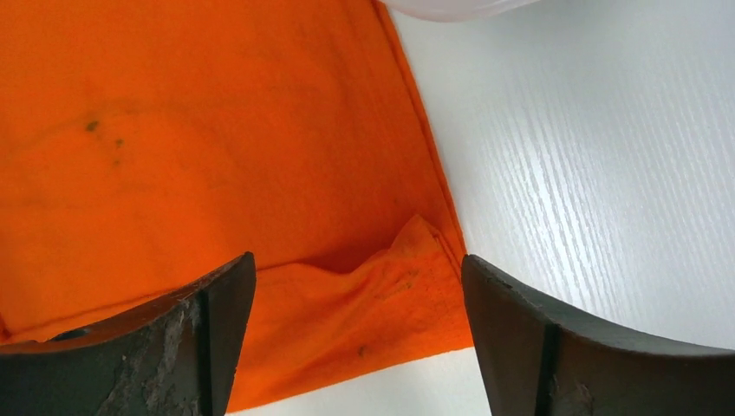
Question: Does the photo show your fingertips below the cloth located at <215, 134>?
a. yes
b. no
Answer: a

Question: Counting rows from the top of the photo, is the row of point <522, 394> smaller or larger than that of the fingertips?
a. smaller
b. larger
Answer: b

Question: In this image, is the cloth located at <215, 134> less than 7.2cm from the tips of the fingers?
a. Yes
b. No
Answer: b

